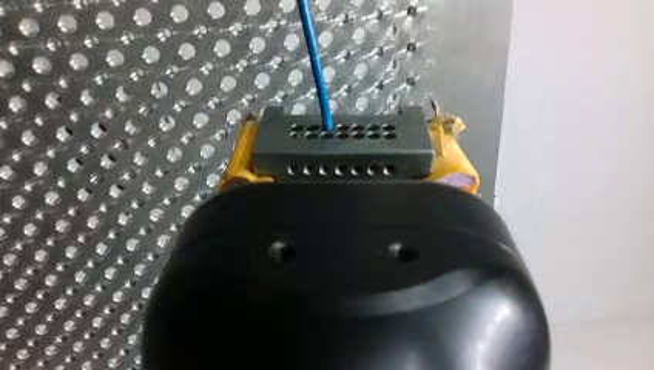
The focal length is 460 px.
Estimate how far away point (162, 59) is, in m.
0.267
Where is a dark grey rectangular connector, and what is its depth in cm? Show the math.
Pixel: (378, 147)
Edges: (255, 143), (431, 143)
Apparent size = 431 - 255 = 176 px
Real size ≈ 4.7 cm
Depth = focal length · real size / apparent size = 460 · 4.7 / 176 = 12.3 cm
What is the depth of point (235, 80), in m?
0.277
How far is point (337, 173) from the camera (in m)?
0.126
